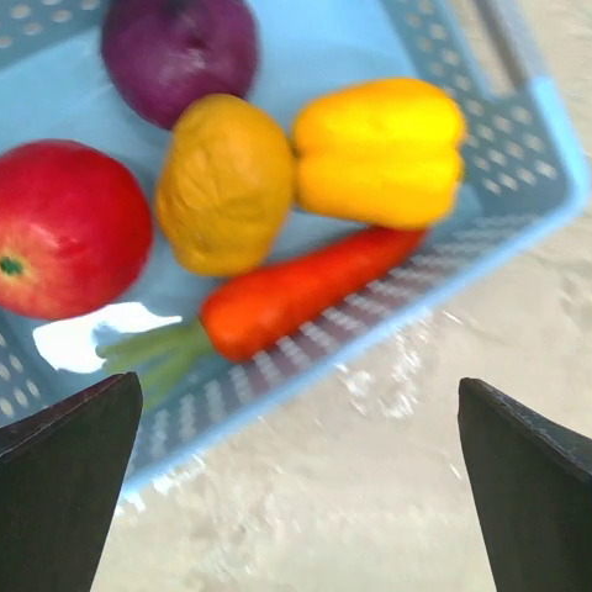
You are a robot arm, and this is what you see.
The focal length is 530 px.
Query: The purple plastic onion: which way does the red plastic apple have to move to get there, right or left?
Result: right
Query: Does the yellow fruit at (227, 175) measure over 3 centimetres across? Answer yes or no.
Result: yes
Query: I need the red plastic apple at the yellow fruit at (227, 175). Do I move it left or right in the picture?
Result: right
Query: Which vertical direction in the frame gets the purple plastic onion over to the red plastic apple?
Result: down
Query: The yellow fruit at (227, 175) is the goal: which vertical direction on screen gets the purple plastic onion there?
Result: down
